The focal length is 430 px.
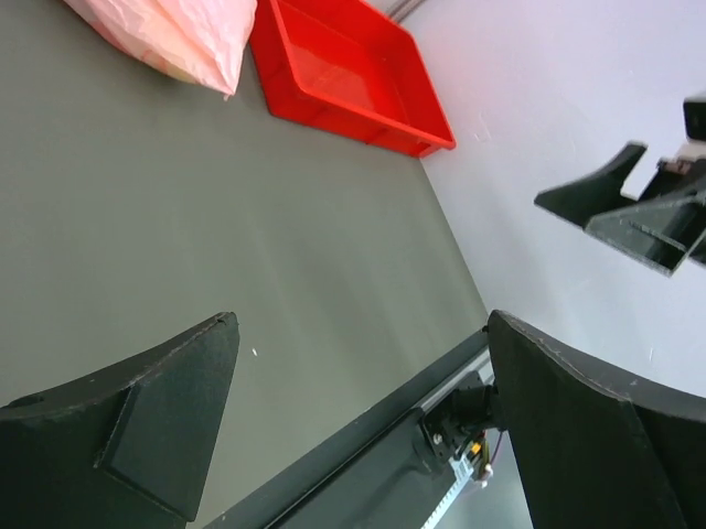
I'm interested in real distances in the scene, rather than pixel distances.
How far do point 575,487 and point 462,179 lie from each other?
880 millimetres

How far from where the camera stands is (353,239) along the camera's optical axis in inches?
25.27

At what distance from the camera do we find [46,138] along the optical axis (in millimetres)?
373

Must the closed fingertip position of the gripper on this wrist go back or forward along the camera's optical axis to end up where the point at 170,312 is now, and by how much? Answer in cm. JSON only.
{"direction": "forward", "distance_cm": 24.9}

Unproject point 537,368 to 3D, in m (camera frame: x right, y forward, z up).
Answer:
(0.044, 0.105, -0.025)

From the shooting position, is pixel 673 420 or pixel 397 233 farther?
pixel 397 233

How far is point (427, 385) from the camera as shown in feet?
2.143

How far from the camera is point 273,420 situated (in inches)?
17.20

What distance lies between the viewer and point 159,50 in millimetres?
401

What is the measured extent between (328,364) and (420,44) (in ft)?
2.474

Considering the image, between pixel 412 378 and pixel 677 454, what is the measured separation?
0.589 meters

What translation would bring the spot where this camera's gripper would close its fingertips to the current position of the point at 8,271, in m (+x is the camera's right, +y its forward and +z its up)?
(-0.263, 0.170, 0.014)

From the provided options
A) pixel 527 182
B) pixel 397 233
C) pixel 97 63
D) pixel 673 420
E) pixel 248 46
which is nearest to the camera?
pixel 673 420

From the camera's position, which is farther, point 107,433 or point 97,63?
point 97,63

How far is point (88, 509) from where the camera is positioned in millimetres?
73

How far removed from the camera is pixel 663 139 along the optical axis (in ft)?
2.302

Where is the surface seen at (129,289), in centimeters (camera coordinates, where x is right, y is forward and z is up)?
(-20.3, 37.9, -2.1)

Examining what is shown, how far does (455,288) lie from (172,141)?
0.553 m

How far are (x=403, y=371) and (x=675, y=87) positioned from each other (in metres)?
0.628

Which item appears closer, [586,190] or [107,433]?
[107,433]

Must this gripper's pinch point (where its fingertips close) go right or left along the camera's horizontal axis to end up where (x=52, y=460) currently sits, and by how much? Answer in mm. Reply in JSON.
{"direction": "left", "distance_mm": 45}

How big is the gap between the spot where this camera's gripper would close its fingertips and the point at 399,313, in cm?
51.7

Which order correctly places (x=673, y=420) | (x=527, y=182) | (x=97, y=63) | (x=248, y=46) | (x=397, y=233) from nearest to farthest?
(x=673, y=420), (x=97, y=63), (x=248, y=46), (x=397, y=233), (x=527, y=182)

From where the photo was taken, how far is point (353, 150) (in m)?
0.731

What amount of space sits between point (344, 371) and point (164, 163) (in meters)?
0.315

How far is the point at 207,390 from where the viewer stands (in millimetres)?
121

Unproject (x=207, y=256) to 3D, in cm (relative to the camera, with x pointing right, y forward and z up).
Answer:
(-15.8, 45.0, 0.9)
